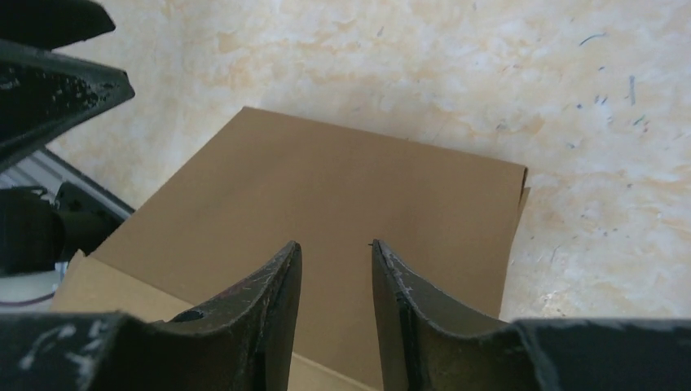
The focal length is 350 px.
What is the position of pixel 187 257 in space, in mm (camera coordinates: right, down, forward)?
(-100, 37, 222)

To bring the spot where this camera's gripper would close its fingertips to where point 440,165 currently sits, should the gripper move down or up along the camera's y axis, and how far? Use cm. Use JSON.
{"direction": "up", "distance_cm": 4.4}

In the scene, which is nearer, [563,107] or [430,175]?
[430,175]

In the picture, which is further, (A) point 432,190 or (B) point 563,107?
(B) point 563,107

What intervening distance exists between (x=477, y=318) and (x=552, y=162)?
280 millimetres

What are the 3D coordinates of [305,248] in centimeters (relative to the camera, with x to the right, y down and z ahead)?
(-2.6, 3.2, 22.2)

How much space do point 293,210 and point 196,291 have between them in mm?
79

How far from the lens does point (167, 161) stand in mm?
442

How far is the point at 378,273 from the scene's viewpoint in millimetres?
119

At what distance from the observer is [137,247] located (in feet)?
0.755

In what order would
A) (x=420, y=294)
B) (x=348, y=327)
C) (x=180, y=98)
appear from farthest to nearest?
1. (x=180, y=98)
2. (x=348, y=327)
3. (x=420, y=294)

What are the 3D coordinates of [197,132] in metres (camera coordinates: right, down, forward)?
(-0.181, -0.080, 0.429)

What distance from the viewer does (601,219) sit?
0.288 metres

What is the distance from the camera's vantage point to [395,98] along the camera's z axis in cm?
35.0

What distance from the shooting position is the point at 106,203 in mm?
468

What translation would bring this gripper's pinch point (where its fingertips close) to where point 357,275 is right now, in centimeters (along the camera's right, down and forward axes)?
(1.1, 2.5, 5.7)

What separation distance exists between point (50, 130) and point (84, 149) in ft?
1.439

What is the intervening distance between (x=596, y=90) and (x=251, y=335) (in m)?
0.343

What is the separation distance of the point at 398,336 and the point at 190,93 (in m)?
0.442

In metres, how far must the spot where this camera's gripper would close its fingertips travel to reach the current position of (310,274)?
0.068

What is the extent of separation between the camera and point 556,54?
0.305m

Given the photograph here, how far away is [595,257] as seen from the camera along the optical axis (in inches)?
11.35

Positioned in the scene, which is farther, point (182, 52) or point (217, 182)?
point (182, 52)

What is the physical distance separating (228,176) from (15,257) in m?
0.251

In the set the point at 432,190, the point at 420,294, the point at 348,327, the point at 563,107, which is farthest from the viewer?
the point at 563,107

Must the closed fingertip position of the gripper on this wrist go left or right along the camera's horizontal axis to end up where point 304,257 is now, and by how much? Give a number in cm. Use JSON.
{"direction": "left", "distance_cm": 2.2}

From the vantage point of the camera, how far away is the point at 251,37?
1.344 ft
